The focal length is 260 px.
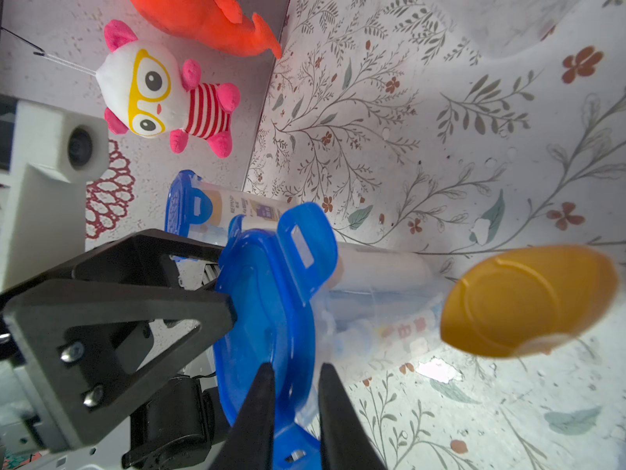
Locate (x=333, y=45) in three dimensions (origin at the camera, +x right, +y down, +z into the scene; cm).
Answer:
(2.4, -21.8, 32.3)

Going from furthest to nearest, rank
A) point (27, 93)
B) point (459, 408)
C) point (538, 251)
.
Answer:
1. point (27, 93)
2. point (459, 408)
3. point (538, 251)

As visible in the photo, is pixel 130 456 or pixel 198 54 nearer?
pixel 130 456

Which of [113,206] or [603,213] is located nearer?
[603,213]

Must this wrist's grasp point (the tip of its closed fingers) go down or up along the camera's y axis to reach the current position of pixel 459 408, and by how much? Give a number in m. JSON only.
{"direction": "down", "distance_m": 0.061}

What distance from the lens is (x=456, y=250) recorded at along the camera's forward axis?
0.645 feet

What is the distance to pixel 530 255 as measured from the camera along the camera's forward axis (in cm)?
7.0

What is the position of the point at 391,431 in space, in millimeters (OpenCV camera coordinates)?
(64, 150, 222)

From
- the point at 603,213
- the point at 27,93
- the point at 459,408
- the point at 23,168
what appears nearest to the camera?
the point at 23,168

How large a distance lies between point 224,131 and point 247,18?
16.1cm

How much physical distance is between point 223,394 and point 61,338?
72 millimetres

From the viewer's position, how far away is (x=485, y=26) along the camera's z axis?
7.67 inches

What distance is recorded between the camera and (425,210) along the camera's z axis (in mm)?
217

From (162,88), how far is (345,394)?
1.369 ft

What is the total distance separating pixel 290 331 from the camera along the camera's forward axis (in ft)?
0.323

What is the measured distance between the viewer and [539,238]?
0.534ft

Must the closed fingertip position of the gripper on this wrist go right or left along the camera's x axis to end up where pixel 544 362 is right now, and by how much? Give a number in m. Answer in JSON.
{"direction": "right", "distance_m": 0.135}

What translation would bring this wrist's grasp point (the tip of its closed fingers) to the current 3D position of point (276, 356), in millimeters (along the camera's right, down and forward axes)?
(-9, -4, 8)

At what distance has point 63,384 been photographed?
0.097m

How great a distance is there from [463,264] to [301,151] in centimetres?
23.8

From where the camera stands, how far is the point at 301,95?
0.366m

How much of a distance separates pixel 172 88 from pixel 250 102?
13.9 centimetres

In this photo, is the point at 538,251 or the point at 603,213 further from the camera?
the point at 603,213

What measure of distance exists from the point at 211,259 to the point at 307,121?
24.5 cm

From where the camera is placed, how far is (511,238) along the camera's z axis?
0.567 ft

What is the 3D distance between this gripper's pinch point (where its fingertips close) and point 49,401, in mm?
98

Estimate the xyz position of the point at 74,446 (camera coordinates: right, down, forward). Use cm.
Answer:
(-9.8, 8.1, 10.3)
